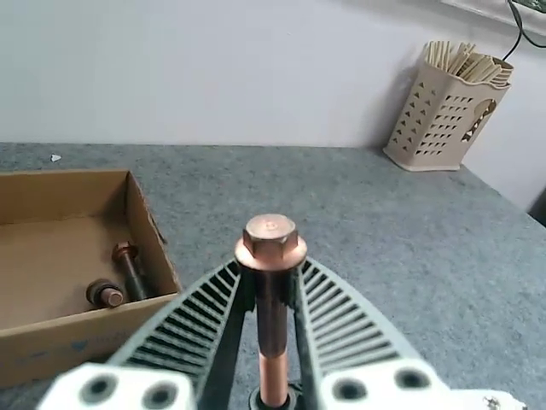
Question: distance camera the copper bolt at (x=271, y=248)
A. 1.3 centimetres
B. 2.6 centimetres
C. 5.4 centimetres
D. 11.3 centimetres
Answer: D

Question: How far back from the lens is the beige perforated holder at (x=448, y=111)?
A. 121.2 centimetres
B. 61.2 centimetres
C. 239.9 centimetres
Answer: B

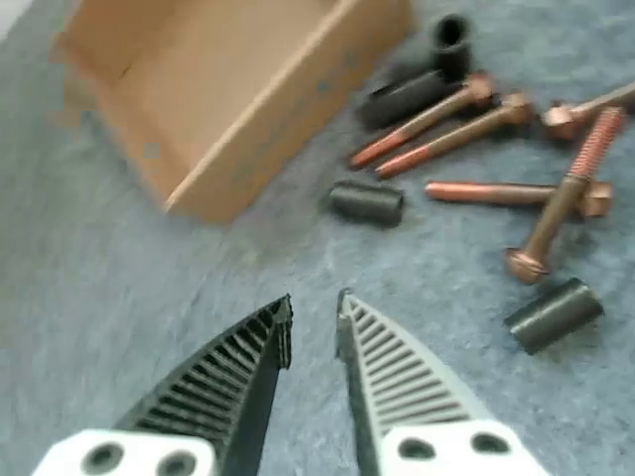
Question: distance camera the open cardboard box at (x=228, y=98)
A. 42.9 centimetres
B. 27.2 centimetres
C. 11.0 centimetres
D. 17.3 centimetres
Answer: B

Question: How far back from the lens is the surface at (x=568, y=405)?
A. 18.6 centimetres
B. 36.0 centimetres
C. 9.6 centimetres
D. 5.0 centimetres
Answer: A

